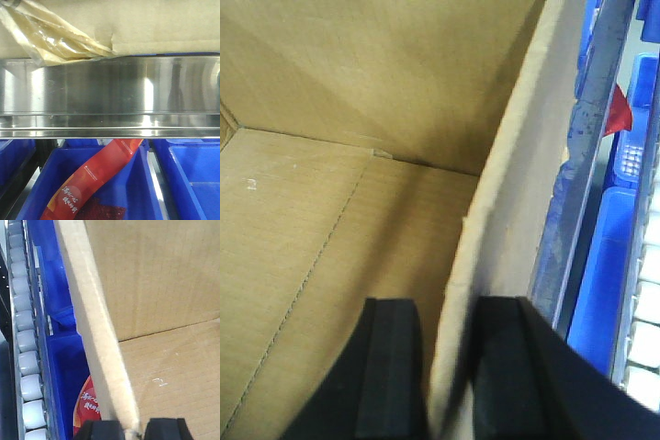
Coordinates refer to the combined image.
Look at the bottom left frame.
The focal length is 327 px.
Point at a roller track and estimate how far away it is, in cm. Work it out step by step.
Location: (30, 395)
Edges: (13, 344), (45, 341)
Span in the image = √((45 - 13)² + (344 - 341)²) = 32 px
True span ≈ 4.4 cm
Distance from the camera = focal length × true span / span in the image = 327 × 4.4 / 32 = 45.0 cm
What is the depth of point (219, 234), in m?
0.259
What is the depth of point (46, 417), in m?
0.410
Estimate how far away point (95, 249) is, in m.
0.239
